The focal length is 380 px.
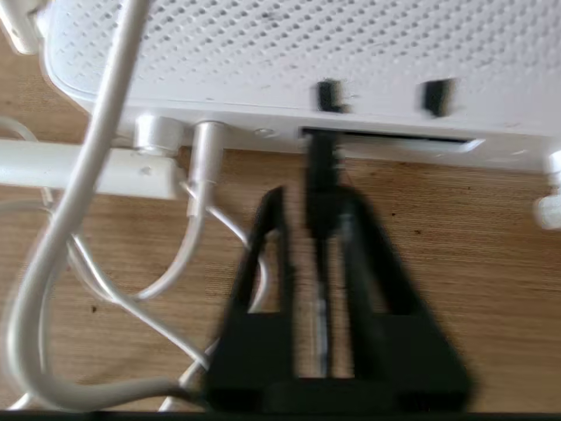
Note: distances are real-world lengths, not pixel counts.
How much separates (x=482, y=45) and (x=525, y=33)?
1.4 cm

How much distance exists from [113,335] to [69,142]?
8.1 centimetres

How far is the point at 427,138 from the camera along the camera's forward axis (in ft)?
0.425

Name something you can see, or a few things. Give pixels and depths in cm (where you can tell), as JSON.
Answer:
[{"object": "router", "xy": [374, 52], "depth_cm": 11.8}, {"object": "ethernet cable", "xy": [322, 175]}]

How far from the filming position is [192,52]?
120mm

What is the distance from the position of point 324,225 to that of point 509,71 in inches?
2.90

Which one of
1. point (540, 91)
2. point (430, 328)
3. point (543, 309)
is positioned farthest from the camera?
point (543, 309)

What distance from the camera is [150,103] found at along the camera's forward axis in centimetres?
12.0

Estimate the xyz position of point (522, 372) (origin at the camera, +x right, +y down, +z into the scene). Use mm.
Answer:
(88, 59, 136)

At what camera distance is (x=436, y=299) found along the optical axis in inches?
5.61

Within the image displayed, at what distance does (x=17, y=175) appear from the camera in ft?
0.422

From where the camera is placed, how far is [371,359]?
74mm

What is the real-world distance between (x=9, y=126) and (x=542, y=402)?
0.225 metres

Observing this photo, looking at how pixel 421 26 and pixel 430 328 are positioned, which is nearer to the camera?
pixel 430 328

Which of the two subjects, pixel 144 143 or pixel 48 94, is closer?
pixel 144 143

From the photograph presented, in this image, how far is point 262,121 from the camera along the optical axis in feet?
0.406

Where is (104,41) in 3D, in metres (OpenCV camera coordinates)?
(-0.056, -0.054, 0.121)

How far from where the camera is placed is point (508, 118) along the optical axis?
11.4 centimetres
